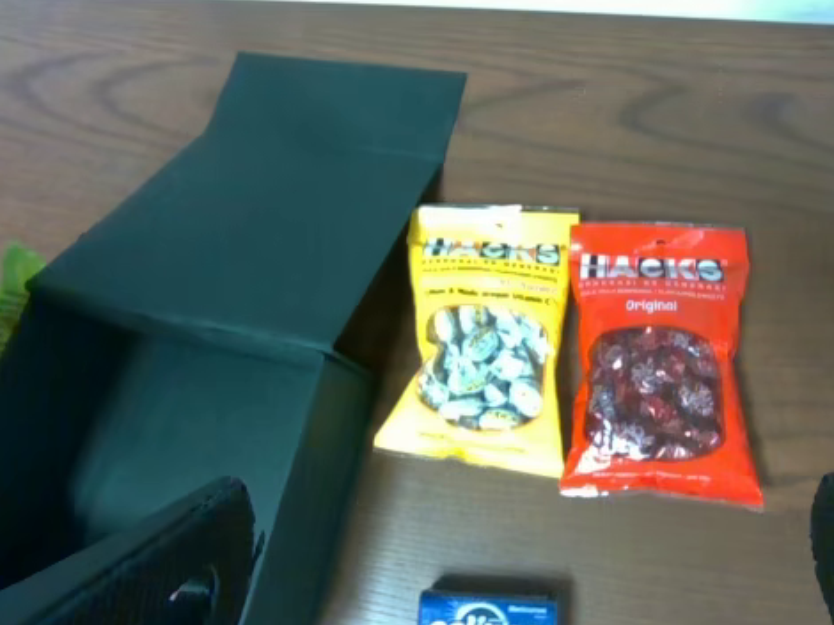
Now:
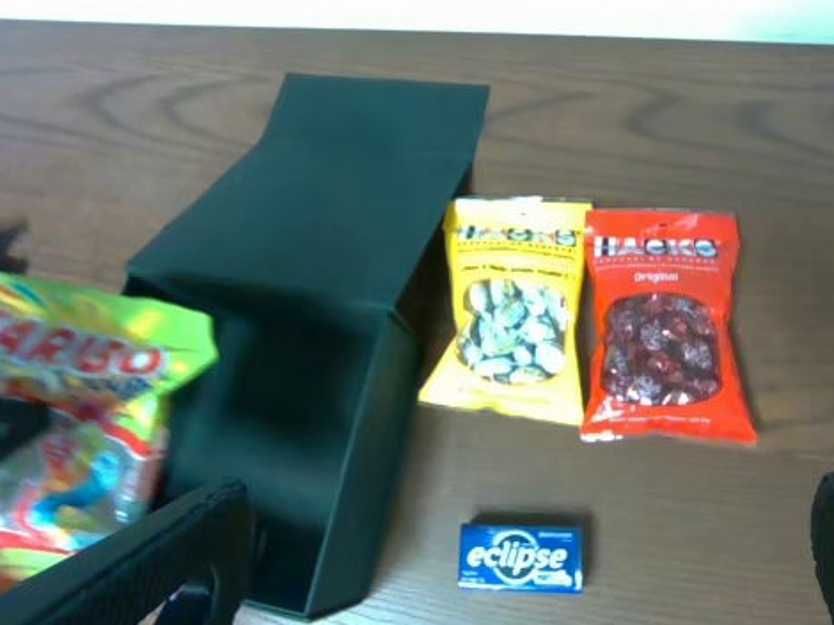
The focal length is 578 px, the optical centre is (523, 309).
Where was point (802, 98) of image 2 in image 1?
[826, 90]
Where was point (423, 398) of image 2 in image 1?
[377, 443]
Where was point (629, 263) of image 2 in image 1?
[620, 288]
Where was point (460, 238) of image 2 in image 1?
[425, 255]
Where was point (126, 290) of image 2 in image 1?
[27, 316]
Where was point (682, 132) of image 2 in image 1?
[685, 128]
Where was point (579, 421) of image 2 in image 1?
[558, 474]
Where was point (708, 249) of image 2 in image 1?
[713, 272]
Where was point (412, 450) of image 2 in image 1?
[368, 499]
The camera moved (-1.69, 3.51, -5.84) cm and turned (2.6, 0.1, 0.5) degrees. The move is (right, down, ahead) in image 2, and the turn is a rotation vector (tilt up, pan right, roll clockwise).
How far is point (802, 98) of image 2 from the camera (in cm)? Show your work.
Same point in image 1: (826, 90)
Lens distortion: small
Corrected for the turn = (826, 90) rotated by (-2.6, -0.1, -0.5) degrees = (818, 117)
Parallax in y = 117 - 98 = 19 px
Pixels from centre = 117 - 309 = -192 px
Depth = (focal length · move down - pixels from centre · move ahead) / parallax = (578 · 3.51 - (-192) · (-5.84)) / 19 = (2028.78 - 1121.28) / 19 = 907.5 / 19 = 47.8 cm
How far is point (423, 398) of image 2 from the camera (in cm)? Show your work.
Same point in image 1: (377, 443)
Lens distortion: small
Corrected for the turn = (377, 443) rotated by (-2.6, -0.1, -0.5) degrees = (376, 472)
Parallax in y = 472 - 398 = 74 px
Pixels from centre = 472 - 309 = 163 px
Depth = (focal length · move down - pixels from centre · move ahead) / parallax = (578 · 3.51 - 163 · (-5.84)) / 74 = (2028.78 - (-951.92)) / 74 = 2980.7 / 74 = 40.3 cm
